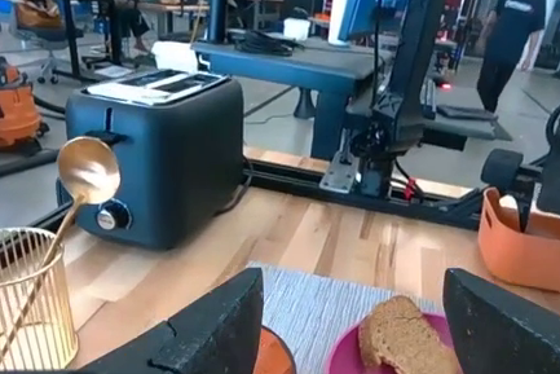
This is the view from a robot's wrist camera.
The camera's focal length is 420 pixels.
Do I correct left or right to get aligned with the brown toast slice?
Right.

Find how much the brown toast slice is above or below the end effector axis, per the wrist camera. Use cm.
Down by 18.6 cm.

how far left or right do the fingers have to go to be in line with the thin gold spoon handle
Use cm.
Left by 19.3 cm.

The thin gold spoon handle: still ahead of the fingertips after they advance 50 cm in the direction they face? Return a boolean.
False

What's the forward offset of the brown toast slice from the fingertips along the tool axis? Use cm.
About 22.0 cm.

